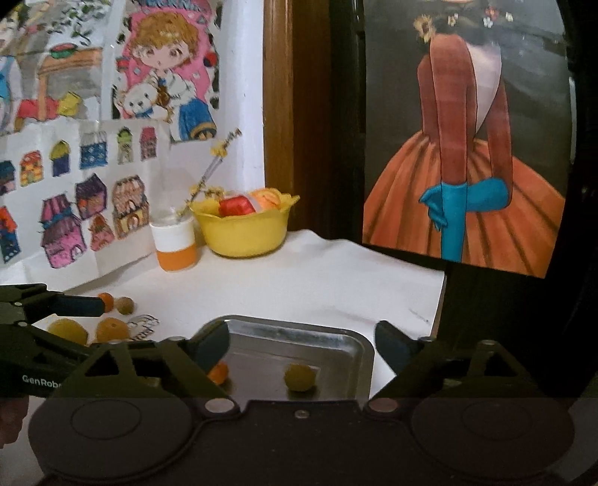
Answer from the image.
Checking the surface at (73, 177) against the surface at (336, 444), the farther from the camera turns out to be the surface at (73, 177).
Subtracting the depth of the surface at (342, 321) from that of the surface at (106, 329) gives -4 in.
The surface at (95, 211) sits 14 in from the camera.
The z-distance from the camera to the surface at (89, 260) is 14 in.
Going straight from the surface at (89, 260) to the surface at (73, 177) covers 5 in.
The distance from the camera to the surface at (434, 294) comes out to 16 in.
